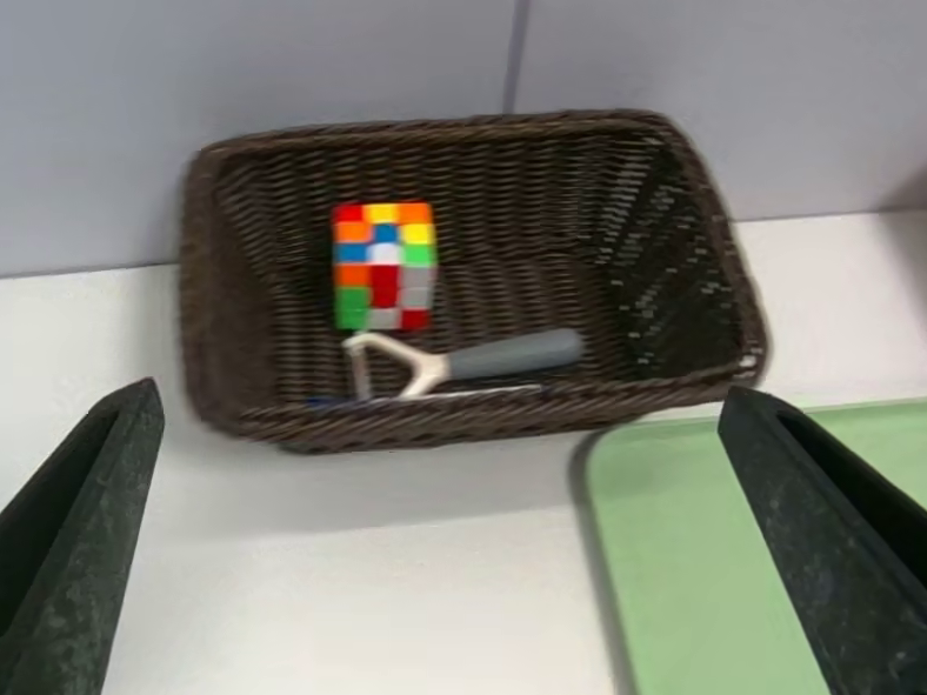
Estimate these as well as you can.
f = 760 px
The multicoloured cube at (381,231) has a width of 6 centimeters.
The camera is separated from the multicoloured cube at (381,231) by 46 centimeters.
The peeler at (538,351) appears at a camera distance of 45 centimeters.
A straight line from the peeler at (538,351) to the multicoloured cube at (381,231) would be 12 centimeters long.
